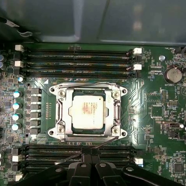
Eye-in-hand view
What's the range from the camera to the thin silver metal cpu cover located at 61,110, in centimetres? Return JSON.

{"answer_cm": 19.3}

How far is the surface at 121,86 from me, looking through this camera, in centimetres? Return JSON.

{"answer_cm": 20.8}

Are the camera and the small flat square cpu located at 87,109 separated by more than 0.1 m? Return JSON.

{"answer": true}

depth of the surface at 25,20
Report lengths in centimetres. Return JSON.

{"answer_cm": 15.6}

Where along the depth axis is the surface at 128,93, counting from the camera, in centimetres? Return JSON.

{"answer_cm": 20.9}

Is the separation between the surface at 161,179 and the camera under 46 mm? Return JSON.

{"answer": false}

